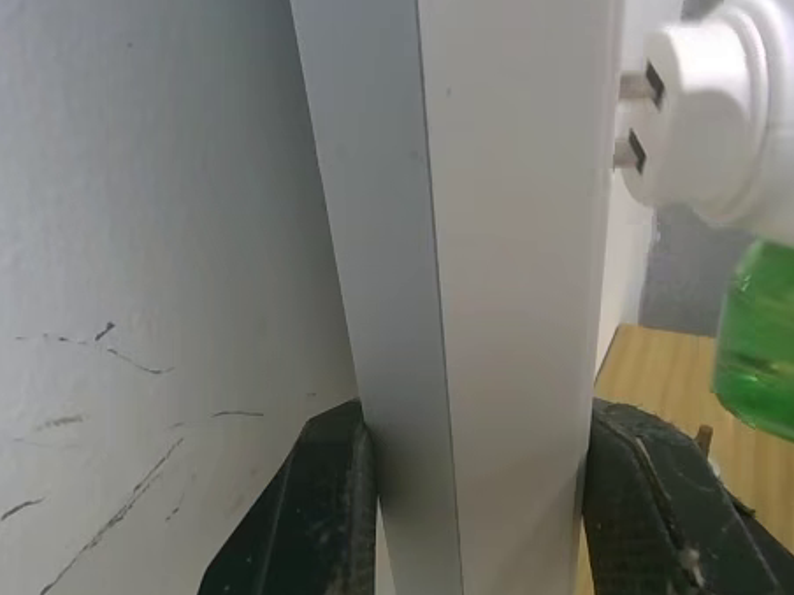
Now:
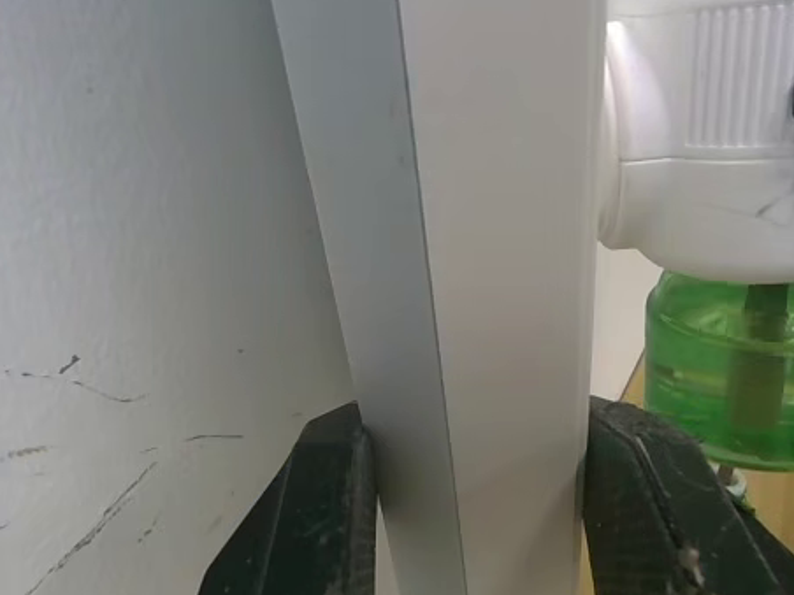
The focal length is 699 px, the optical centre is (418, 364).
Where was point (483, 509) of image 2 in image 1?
moved
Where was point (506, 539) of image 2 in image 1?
moved
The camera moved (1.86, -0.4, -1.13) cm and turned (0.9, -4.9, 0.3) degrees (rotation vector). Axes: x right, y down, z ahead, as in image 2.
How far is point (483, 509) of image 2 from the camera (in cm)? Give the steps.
In image 1: it moved, so can't triangulate
Estimated depth ≈ 8.8 cm
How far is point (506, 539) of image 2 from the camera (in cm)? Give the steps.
In image 1: it moved, so can't triangulate
Estimated depth ≈ 9.1 cm
